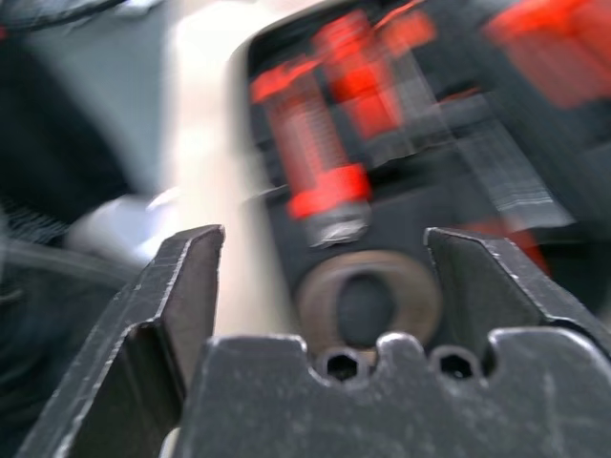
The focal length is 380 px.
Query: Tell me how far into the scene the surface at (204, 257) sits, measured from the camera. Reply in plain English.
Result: Close to 8.4 cm.
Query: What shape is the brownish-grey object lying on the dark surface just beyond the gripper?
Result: It is a round ring with a hole in the middle.
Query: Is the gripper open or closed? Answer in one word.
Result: Open
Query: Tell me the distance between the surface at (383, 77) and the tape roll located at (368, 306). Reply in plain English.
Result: Around 14.4 cm.
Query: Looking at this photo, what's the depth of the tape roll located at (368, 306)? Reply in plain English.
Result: The camera is 17.3 cm from the tape roll located at (368, 306).
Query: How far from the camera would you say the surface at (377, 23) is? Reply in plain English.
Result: 26.0 cm, roughly.
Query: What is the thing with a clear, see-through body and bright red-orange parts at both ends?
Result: It looks like a small transparent tube or tool handle with red-orange ends, though it is too blurry to name for certain.
